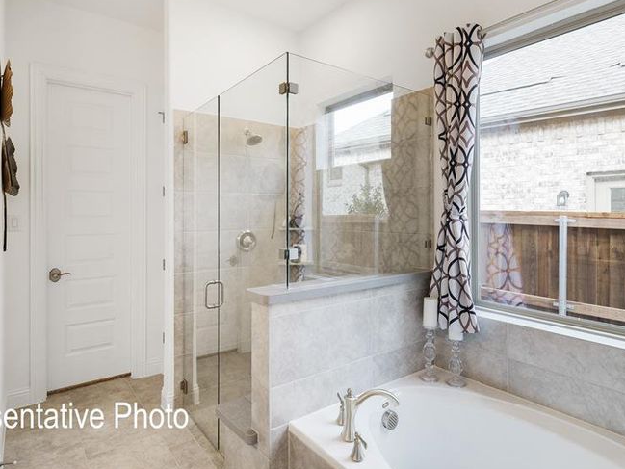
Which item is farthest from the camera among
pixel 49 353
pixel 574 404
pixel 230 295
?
pixel 49 353

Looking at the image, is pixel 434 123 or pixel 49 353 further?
pixel 49 353

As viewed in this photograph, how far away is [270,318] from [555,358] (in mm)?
1233

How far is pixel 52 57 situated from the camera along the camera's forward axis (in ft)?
8.97

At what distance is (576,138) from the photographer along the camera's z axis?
163 centimetres

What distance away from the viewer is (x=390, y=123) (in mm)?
2039

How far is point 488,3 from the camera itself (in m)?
1.78

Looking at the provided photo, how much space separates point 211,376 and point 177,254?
80cm

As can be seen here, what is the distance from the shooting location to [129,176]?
310cm

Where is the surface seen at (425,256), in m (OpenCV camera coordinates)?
(0.65, 0.12, 2.16)

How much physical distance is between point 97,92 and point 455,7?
263 cm

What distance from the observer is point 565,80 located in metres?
1.65

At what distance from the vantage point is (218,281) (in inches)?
91.7

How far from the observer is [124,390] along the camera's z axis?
3017 millimetres

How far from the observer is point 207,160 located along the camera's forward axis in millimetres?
2388

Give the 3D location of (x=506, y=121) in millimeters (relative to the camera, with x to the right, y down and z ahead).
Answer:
(988, -577, 1877)

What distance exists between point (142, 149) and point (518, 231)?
111 inches

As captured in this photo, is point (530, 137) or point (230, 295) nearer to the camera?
point (530, 137)

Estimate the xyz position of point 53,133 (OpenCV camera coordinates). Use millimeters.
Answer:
(-1890, -745, 2803)

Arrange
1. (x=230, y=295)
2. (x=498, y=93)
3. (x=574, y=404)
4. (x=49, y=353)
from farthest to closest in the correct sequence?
(x=49, y=353), (x=230, y=295), (x=498, y=93), (x=574, y=404)

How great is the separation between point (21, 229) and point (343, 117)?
235cm

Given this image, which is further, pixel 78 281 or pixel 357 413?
pixel 78 281

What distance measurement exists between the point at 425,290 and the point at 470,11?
1.48 meters
